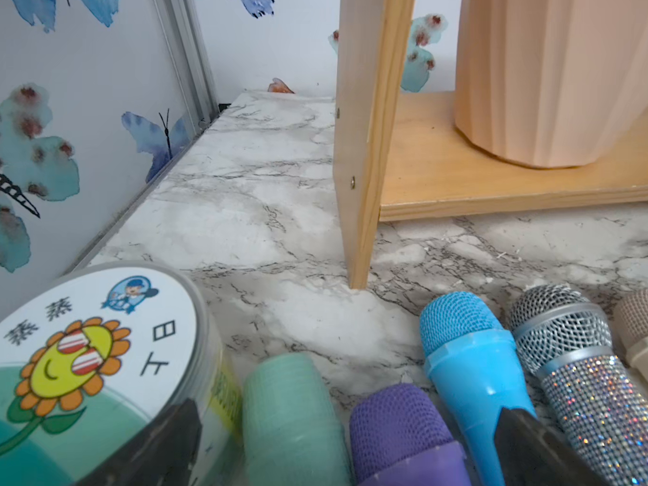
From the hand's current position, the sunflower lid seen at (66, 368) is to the left.
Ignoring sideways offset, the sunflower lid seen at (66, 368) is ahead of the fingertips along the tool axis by 1.4 centimetres.
